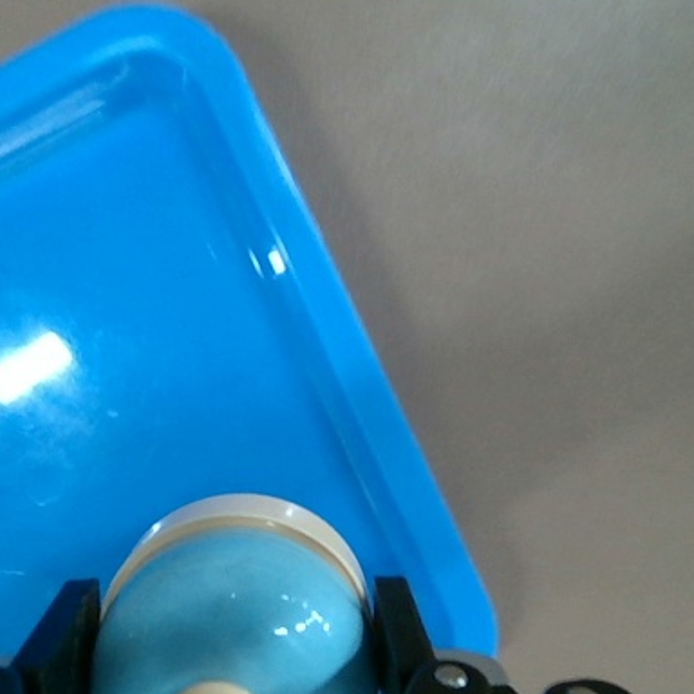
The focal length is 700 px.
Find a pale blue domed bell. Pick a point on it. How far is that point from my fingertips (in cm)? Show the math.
Where the fingertips would meet: pixel (234, 608), depth ≈ 16.4 cm
Pale blue domed bell: pixel (235, 633), depth ≈ 12.9 cm
Forward = object depth − fingertip depth = 12.9 − 16.4 = -3.5 cm
Right of the fingertips ≈ 0.3 cm
Down from the fingertips ≈ -0.8 cm
Total distance = √(forward² + right² + down²) = √((-3.5)² + 0.3² + (-0.8)²) = 3.6 cm
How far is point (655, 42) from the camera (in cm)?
23.9
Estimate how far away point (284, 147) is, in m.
0.251
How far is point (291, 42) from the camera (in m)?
0.247
